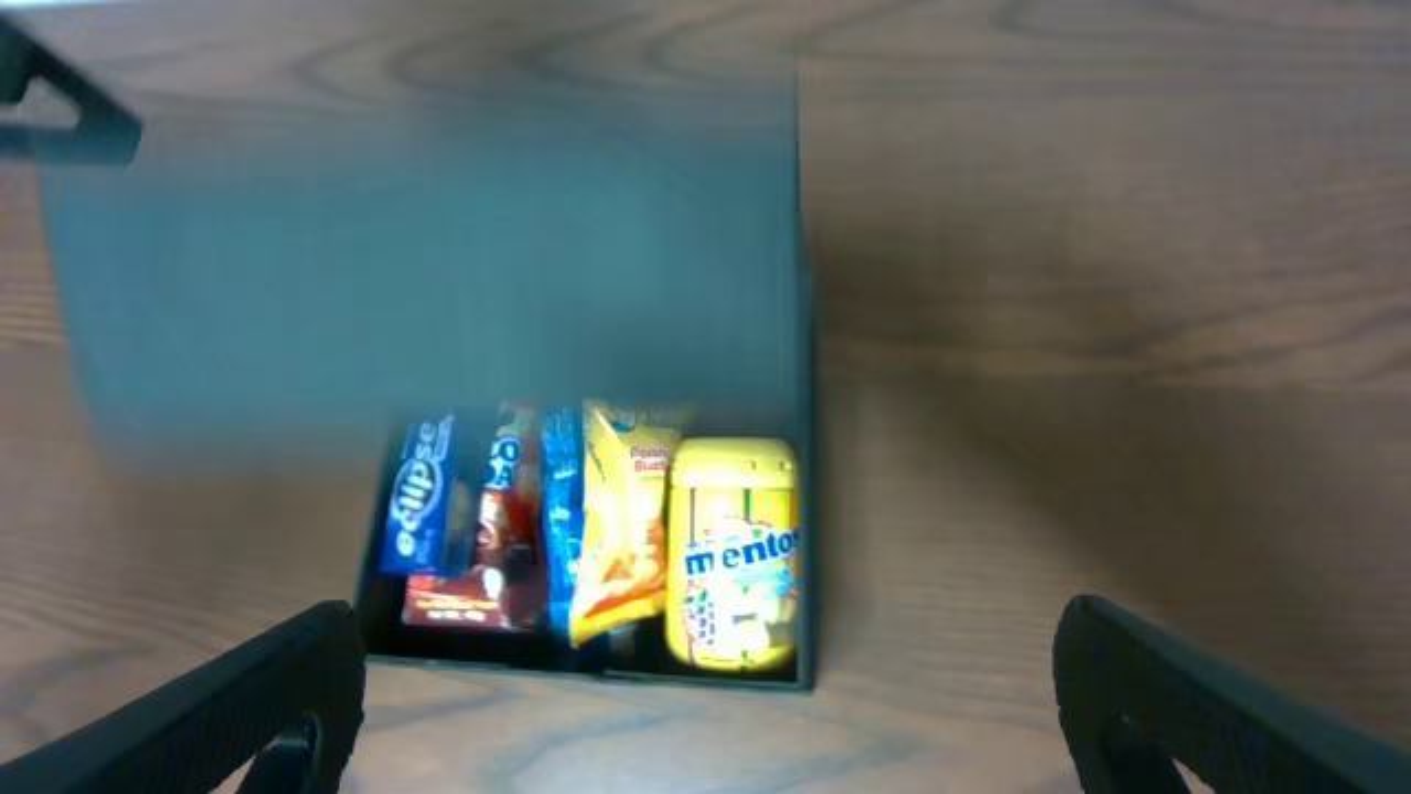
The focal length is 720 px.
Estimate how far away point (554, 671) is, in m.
0.345
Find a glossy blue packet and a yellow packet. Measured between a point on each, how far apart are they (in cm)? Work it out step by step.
Glossy blue packet: at (428, 508), depth: about 33.1 cm
Yellow packet: at (629, 437), depth: about 31.8 cm
Difference in the image plane: about 10.0 cm
Depth difference = 33.1 - 31.8 = 1.3 cm
Distance = sqrt(difference in the image plane^2 + depth difference^2) = sqrt(10.0^2 + 1.3^2) = 10.1 cm
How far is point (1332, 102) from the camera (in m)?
0.405
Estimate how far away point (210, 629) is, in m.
0.398
